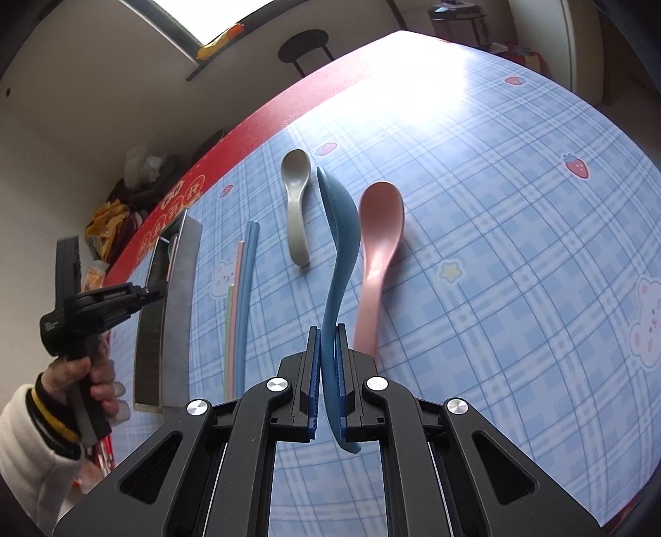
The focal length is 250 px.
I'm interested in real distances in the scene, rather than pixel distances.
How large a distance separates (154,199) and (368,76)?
1055 millimetres

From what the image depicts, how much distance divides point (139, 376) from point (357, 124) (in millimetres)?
429

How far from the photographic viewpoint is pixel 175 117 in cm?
92.2

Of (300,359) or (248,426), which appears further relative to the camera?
(300,359)

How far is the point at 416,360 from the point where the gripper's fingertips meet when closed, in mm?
61

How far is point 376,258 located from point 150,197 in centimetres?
116.7

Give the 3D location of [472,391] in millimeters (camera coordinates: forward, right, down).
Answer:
(121, 87, 69)

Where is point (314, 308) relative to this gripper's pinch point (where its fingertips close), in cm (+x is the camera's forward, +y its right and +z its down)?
(7.2, -1.0, -1.0)

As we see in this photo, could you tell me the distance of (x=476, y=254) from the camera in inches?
5.98

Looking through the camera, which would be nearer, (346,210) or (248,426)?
(248,426)

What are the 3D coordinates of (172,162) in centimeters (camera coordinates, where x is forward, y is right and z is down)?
(97.6, -73.6, -53.9)

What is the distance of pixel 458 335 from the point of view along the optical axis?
0.457 feet

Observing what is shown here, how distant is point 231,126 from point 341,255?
50.83 inches

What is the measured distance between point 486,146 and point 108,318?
0.46 meters

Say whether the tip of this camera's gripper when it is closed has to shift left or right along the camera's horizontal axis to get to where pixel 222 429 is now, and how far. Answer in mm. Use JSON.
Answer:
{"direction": "left", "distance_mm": 34}

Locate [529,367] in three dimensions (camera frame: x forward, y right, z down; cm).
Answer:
(10.7, 12.0, 5.5)

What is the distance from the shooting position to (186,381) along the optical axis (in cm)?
24.2

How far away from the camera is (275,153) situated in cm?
33.8

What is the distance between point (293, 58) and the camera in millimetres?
831

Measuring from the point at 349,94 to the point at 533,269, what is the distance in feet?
1.14

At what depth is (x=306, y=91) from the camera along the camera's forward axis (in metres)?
0.40

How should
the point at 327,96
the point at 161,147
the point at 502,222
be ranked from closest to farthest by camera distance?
the point at 502,222 → the point at 327,96 → the point at 161,147

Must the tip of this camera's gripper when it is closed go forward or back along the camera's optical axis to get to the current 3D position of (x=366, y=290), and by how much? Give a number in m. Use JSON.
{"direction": "forward", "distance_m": 0.034}

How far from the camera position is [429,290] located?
160 mm

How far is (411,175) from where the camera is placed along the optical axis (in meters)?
0.20

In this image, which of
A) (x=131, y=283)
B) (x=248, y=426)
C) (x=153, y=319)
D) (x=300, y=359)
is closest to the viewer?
(x=248, y=426)

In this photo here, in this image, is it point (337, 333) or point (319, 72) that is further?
point (319, 72)
